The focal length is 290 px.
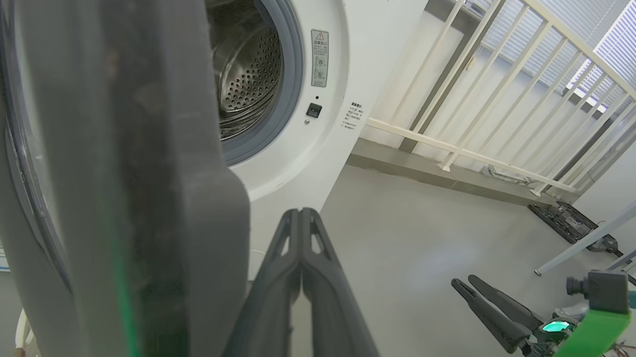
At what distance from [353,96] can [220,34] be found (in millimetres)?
368

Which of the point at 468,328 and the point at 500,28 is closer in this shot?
the point at 468,328

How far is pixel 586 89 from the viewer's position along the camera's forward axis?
166.6 cm

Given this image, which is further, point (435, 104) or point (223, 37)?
point (435, 104)

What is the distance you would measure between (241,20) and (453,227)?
124.3 cm

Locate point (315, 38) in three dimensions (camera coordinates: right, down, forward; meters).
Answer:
(-0.003, -0.197, 0.394)

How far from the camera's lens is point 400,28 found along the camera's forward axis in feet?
1.33

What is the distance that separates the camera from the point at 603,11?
1.41m

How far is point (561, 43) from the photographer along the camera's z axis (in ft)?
4.56

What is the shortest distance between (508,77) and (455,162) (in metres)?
0.61

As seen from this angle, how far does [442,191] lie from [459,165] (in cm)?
37.6

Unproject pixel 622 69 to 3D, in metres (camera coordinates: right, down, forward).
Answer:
(1.818, -0.649, 1.645)

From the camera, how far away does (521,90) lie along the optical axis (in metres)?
1.59

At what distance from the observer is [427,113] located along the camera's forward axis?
1571 millimetres

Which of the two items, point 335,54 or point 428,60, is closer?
point 335,54

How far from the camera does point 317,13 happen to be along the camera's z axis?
1.226 feet

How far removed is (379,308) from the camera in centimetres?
78.7
